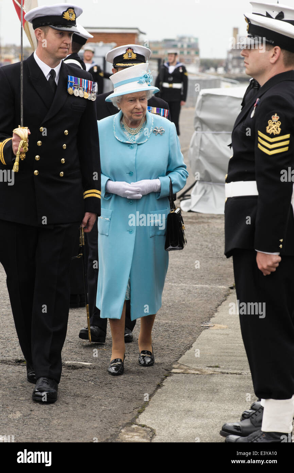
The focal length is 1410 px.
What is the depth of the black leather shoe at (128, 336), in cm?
1014.1
